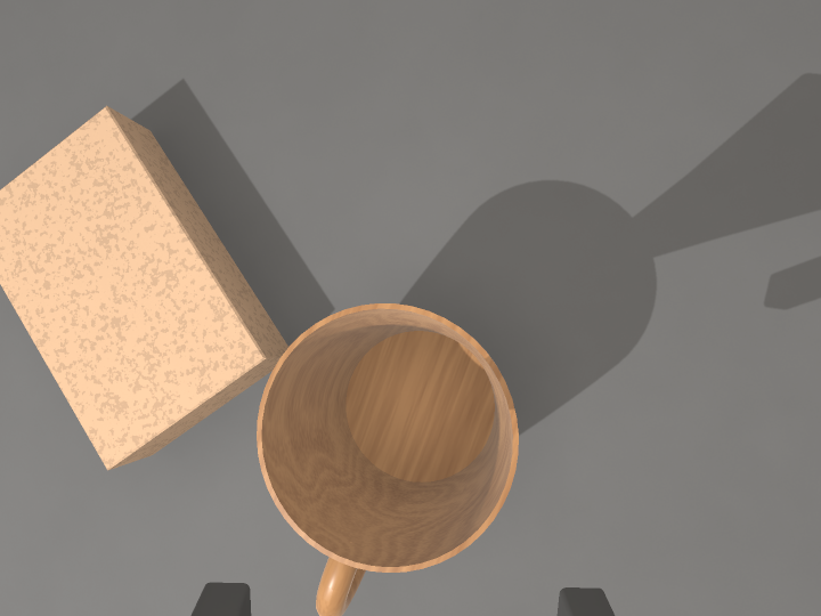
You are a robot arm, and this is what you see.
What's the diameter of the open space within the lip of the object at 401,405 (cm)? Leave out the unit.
7.7

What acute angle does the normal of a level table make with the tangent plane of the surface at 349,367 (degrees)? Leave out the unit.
8

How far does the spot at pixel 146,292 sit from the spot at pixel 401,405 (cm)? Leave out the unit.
11.6

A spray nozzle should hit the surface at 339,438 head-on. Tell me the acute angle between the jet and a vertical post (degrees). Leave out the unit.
84

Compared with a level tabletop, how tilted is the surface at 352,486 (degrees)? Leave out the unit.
84

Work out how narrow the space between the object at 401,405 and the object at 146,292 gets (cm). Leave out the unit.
2.4

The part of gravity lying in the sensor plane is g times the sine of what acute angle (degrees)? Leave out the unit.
9

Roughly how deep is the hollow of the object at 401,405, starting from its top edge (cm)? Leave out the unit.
7.7

